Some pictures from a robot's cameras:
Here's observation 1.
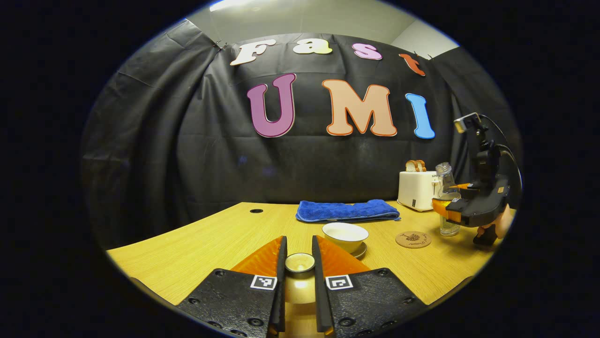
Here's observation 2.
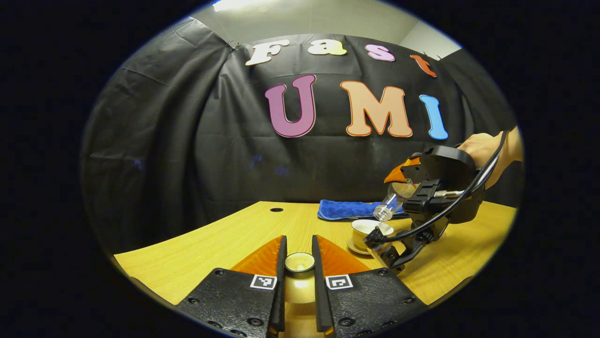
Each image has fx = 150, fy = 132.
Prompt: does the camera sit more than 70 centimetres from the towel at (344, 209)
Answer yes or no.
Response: No.

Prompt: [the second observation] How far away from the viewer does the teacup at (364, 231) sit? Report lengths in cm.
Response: 22.7

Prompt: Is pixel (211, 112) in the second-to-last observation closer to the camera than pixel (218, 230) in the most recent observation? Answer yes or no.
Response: No.

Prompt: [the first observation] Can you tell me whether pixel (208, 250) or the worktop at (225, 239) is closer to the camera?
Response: pixel (208, 250)

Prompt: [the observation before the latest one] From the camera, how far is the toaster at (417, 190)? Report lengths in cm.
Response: 40.8

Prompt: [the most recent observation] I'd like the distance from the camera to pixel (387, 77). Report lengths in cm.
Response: 55.3

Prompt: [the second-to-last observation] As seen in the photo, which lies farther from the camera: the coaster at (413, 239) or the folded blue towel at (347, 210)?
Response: folded blue towel

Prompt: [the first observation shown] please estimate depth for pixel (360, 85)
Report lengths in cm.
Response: 58.5

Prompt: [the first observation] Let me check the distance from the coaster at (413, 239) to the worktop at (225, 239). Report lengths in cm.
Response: 43.2

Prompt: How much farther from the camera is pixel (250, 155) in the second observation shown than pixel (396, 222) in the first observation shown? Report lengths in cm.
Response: 34.0

